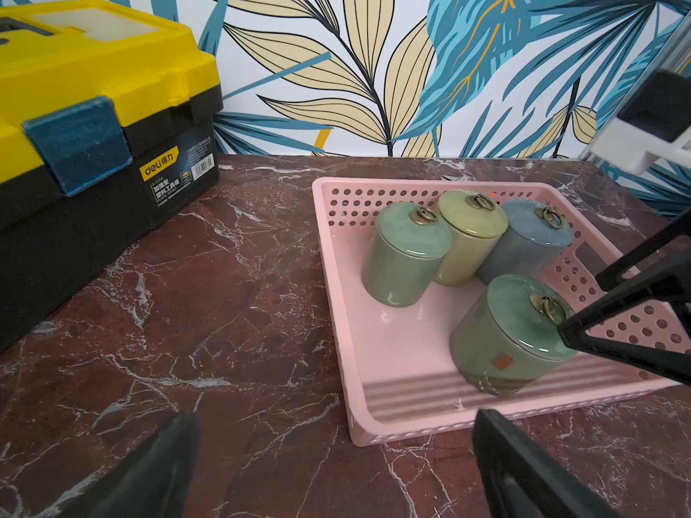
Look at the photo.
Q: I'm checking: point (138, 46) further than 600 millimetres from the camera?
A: Nope
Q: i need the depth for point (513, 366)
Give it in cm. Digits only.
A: 25.1
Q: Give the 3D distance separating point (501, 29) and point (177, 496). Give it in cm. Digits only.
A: 67.5
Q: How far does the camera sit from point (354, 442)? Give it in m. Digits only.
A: 0.237
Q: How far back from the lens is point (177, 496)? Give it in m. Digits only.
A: 0.082
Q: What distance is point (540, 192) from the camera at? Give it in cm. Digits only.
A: 41.9
